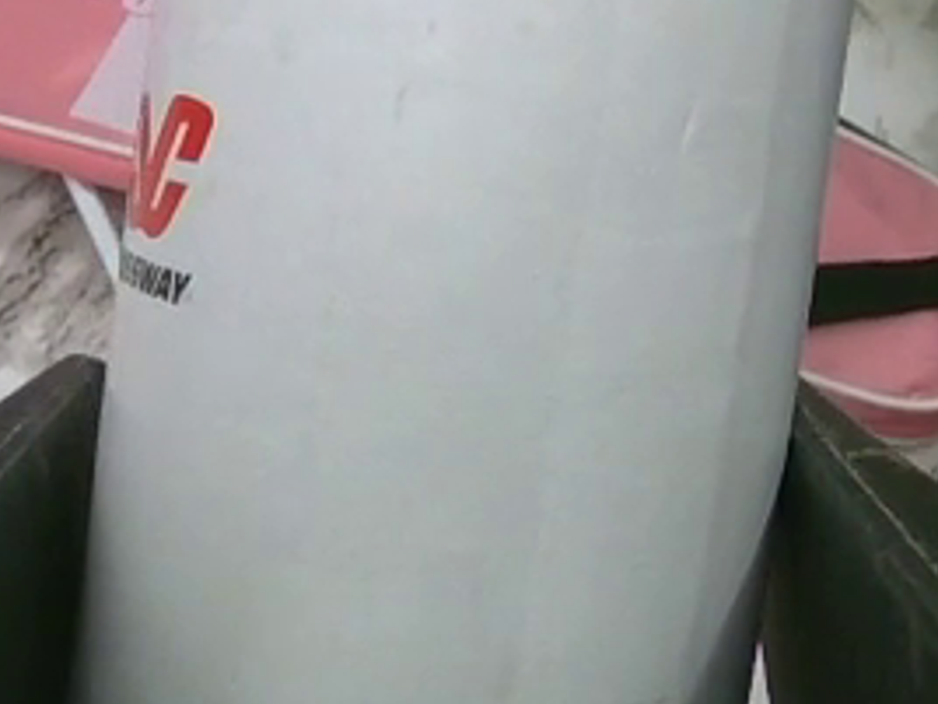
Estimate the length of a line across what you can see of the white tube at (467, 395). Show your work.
Actual size ≈ 5.8 cm
Endpoints: (114, 348), (787, 438)
Size in the image = sqrt((787 - 114)^2 + (438 - 348)^2) = 679 px
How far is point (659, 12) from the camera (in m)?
0.104
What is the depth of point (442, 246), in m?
0.102
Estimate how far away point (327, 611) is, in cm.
10.4
